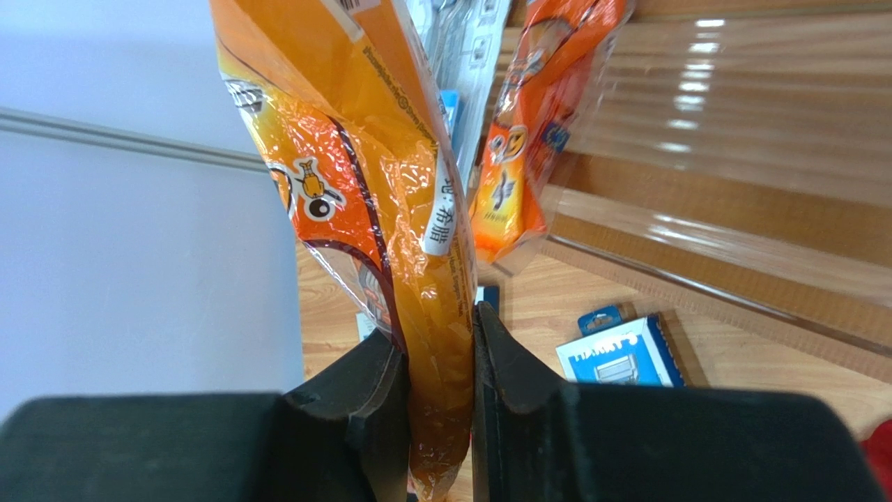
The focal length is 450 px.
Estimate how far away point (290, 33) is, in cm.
8.0
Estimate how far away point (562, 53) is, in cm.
20.2
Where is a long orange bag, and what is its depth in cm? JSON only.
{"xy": [332, 91], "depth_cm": 8.4}
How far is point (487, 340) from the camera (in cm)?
10.0
